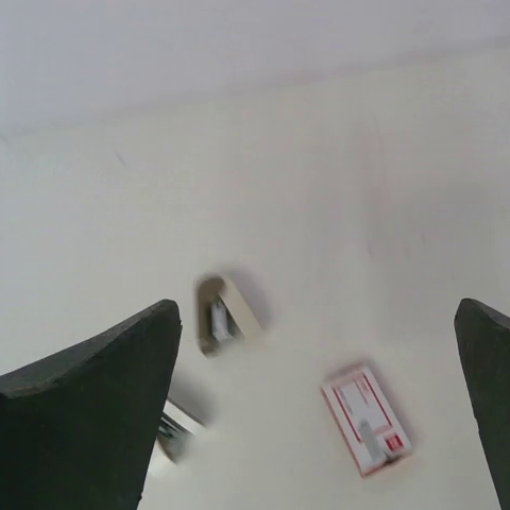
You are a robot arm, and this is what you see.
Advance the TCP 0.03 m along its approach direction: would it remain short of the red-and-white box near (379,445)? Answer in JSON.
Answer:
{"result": false}
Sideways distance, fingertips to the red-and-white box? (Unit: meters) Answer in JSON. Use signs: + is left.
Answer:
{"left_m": -0.041}
